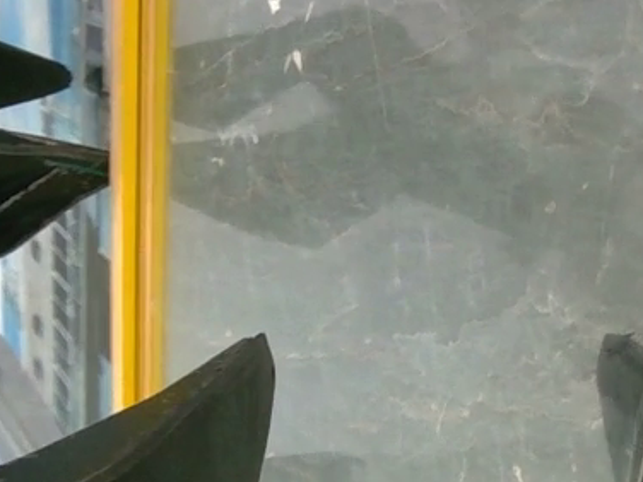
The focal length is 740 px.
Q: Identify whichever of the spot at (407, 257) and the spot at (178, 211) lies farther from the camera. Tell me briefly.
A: Looks like the spot at (178, 211).
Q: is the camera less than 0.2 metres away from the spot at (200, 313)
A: nope
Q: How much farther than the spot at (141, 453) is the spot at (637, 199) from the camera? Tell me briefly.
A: 0.07 metres, approximately.
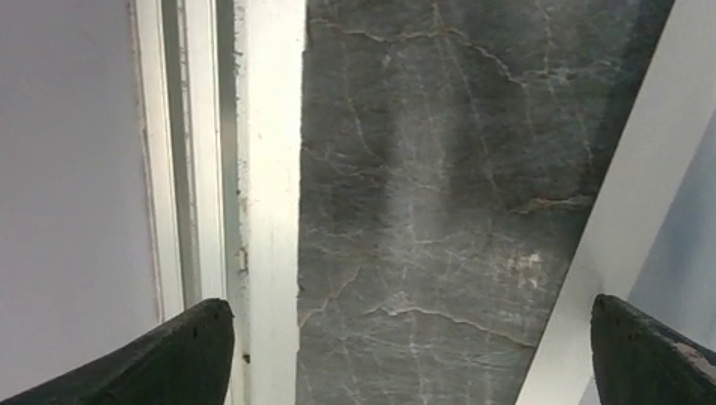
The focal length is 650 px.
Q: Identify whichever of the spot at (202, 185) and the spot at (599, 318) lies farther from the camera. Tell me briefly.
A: Looks like the spot at (202, 185).
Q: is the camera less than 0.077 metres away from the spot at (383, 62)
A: nope
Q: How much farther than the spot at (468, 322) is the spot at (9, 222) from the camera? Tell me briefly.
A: 0.04 metres, approximately.
